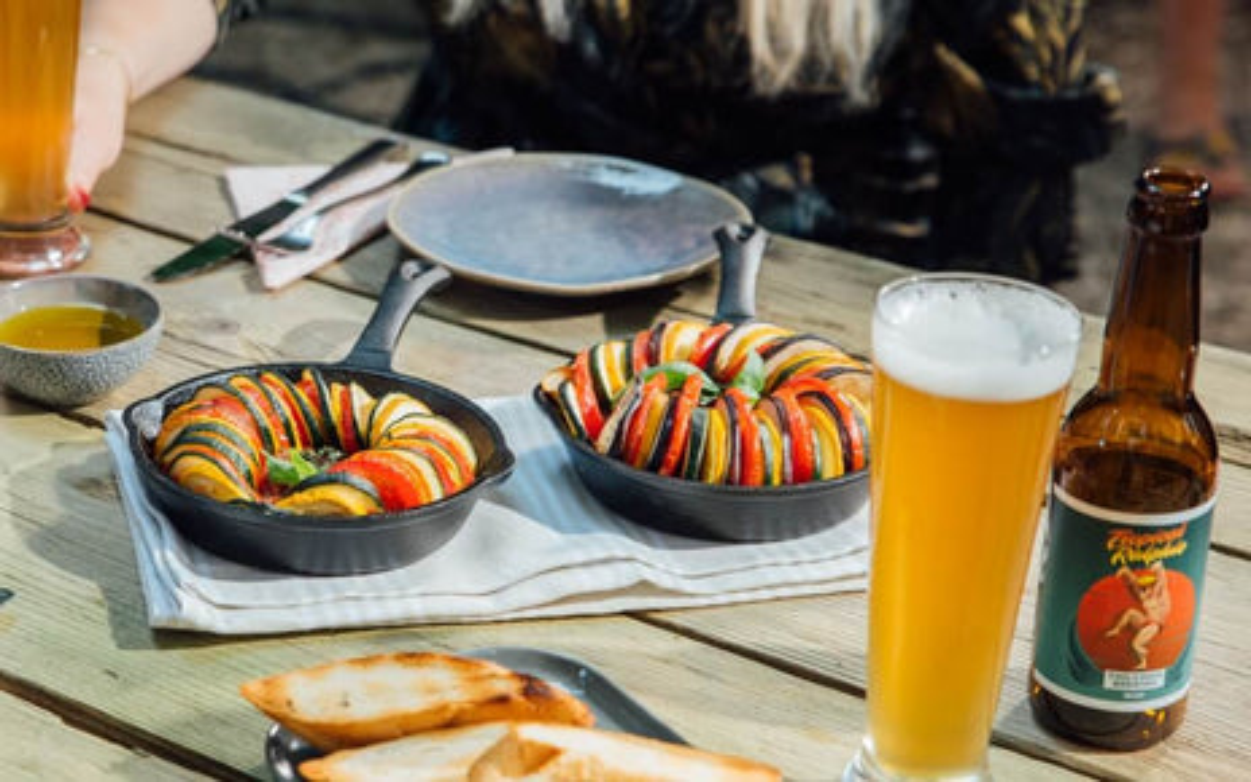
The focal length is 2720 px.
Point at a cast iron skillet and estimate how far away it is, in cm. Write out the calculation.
Position in the image: (330, 532)
Opposite edges: (179, 527), (473, 403)
Apparent size = √((473 - 179)² + (527 - 403)²) = 319 px
Physical size ≈ 14.8 cm
Depth = focal length × physical size / apparent size = 2720 × 14.8 / 319 = 126.2 cm
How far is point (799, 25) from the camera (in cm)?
202.6
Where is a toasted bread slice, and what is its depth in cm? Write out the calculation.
Position in the image: (405, 697)
Opposite edges: (243, 697), (578, 699)
Apparent size = √((578 - 243)² + (699 - 697)²) = 335 px
Physical size ≈ 13.8 cm
Depth = focal length × physical size / apparent size = 2720 × 13.8 / 335 = 112.0 cm
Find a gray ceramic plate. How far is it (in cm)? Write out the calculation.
Position in the image: (562, 222)
Opposite edges: (389, 217), (748, 219)
Apparent size = √((748 - 389)² + (219 - 217)²) = 359 px
Physical size ≈ 22.1 cm
Depth = focal length × physical size / apparent size = 2720 × 22.1 / 359 = 167.4 cm
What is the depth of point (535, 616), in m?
1.270
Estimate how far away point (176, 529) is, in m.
1.287
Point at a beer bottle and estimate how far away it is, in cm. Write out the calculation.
Position in the image: (1133, 497)
Opposite edges: (1101, 745), (1171, 173)
Apparent size = √((1171 - 1101)² + (745 - 173)²) = 576 px
Physical size ≈ 24.2 cm
Depth = focal length × physical size / apparent size = 2720 × 24.2 / 576 = 114.3 cm
